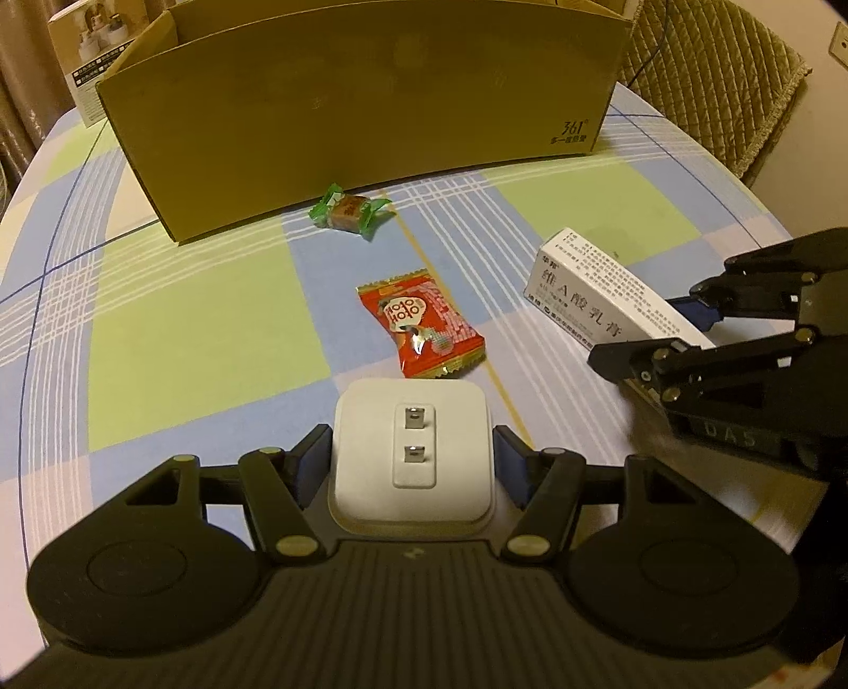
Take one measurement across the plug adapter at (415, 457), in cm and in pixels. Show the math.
Real span ≈ 5.6 cm
Edges: (332, 456), (492, 459)
Apparent span = √((492 − 332)² + (459 − 456)²) = 160 px
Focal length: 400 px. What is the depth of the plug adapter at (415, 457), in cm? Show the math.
Distance from the camera = focal length × real span / apparent span = 400 × 5.6 / 160 = 14.0 cm
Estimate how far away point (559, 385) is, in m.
0.19
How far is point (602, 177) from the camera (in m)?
0.28
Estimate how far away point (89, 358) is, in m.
0.19
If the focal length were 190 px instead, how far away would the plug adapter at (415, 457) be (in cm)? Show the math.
Distance from the camera = focal length × real span / apparent span = 190 × 5.6 / 160 = 6.7 cm
